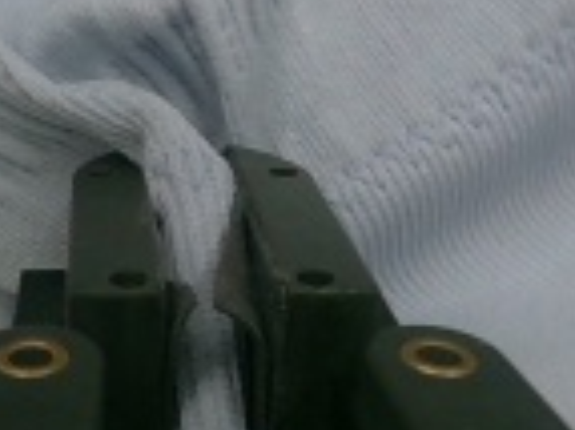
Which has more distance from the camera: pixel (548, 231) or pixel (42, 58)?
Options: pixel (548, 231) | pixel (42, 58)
pixel (548, 231)
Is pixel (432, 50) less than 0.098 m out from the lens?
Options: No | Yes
No
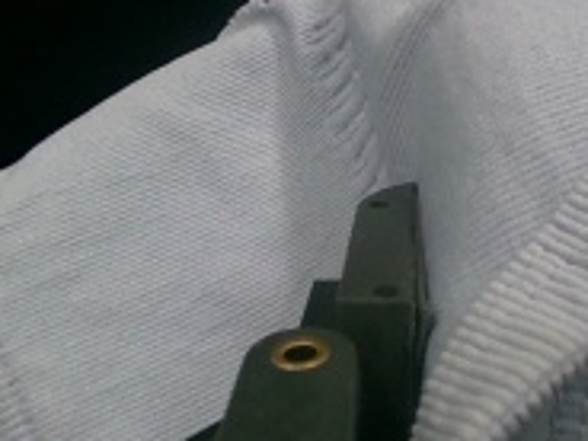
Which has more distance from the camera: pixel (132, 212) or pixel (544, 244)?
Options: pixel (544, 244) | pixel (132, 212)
pixel (132, 212)
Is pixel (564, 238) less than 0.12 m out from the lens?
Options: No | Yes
Yes
